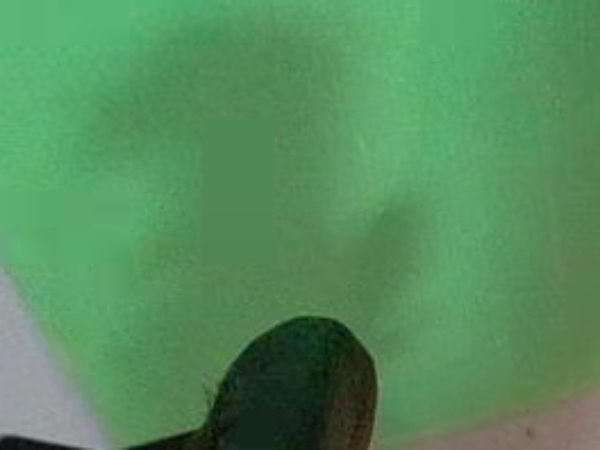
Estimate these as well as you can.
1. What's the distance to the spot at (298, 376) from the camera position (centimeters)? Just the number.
8.6
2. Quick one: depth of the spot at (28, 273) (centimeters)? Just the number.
28.2
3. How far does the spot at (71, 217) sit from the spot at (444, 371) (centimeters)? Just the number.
13.9
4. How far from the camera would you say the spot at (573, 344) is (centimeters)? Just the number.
32.7
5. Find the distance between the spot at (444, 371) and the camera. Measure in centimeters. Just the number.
32.8
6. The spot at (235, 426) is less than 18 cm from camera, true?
yes
